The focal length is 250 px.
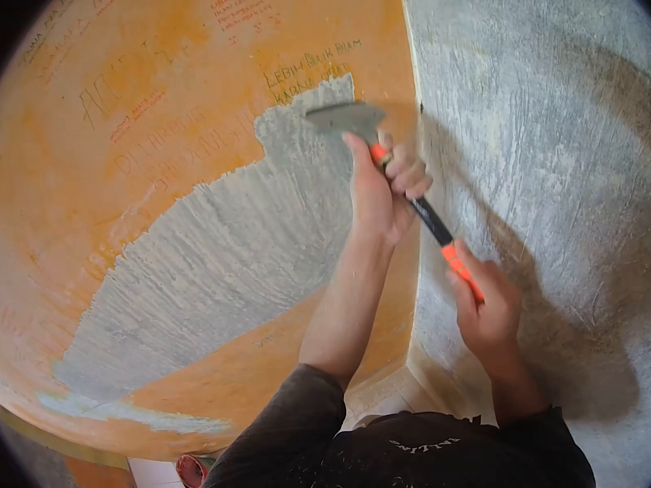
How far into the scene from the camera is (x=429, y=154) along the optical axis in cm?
34.7

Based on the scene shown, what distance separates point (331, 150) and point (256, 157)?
97 millimetres

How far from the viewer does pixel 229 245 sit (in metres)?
0.33

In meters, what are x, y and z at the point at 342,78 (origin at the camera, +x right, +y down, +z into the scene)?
(0.016, -0.193, 0.246)

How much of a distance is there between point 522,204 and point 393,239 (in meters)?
0.17

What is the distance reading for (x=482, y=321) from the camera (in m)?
0.22

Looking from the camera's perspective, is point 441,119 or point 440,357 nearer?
point 441,119

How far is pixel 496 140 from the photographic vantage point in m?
0.21

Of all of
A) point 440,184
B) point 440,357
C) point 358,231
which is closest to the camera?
point 358,231

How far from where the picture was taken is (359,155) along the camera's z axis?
0.818 ft

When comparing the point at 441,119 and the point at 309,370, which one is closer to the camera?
the point at 441,119

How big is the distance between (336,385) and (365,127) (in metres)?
0.33

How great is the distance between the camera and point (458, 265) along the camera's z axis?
249 millimetres

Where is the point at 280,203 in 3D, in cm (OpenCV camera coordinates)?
(-6.0, -5.4, 32.7)

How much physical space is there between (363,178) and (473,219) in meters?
0.20

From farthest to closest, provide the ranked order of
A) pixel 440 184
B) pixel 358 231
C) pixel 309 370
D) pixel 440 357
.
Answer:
1. pixel 440 357
2. pixel 440 184
3. pixel 309 370
4. pixel 358 231

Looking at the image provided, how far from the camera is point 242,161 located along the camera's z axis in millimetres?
267

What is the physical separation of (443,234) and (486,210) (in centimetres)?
10.3

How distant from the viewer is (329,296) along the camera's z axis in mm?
311

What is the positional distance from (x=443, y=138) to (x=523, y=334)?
338 millimetres

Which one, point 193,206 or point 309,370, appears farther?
point 309,370

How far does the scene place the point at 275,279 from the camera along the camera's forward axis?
1.362 ft

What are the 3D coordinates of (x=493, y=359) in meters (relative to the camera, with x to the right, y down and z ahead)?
(0.190, 0.132, 0.217)
